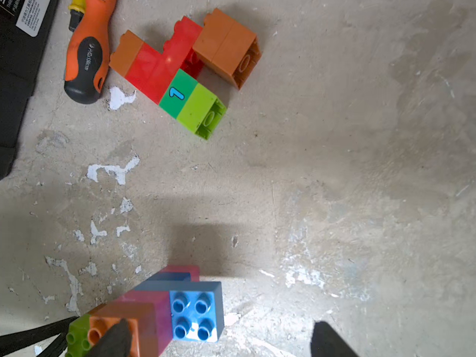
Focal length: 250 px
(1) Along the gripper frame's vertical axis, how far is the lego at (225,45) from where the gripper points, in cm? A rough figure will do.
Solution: 9 centimeters up
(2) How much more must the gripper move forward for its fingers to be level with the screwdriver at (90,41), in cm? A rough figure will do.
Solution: 19 centimeters
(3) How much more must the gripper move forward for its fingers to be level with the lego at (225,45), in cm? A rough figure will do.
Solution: 15 centimeters
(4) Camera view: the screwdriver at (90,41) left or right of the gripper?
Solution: Left
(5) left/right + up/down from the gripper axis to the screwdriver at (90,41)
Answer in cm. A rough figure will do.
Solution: 11 centimeters to the left, 10 centimeters up
